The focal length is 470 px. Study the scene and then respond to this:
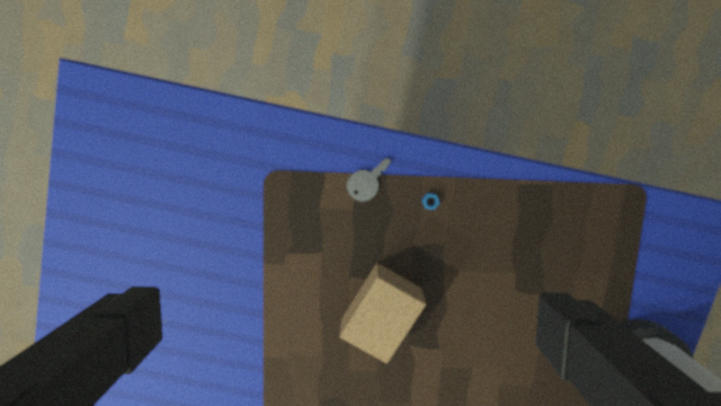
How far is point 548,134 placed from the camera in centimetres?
117.0

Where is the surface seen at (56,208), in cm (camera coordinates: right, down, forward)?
(-26.6, 0.4, 41.4)

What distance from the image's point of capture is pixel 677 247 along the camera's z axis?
0.41 metres

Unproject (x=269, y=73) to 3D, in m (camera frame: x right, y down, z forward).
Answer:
(-0.221, -0.314, 1.150)

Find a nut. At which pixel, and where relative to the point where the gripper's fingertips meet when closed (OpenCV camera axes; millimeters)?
(435, 203), offset (67, -31, 270)

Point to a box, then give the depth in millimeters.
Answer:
(382, 312), 388 millimeters

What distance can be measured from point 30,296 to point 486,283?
4.324 ft

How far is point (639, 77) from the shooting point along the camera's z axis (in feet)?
3.75

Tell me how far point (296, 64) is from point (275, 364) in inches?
33.88

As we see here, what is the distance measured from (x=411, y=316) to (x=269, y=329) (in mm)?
135

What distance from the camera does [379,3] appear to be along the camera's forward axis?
1117mm

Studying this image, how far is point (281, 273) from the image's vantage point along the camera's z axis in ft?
1.38

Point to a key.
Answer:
(366, 182)

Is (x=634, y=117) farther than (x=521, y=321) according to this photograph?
Yes

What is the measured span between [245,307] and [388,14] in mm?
895

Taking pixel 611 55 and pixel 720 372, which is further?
pixel 720 372

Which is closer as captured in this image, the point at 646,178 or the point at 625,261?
the point at 625,261

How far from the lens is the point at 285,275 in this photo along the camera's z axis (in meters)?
0.42

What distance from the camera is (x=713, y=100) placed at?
1.15m

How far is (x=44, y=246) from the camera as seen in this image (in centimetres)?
42.1
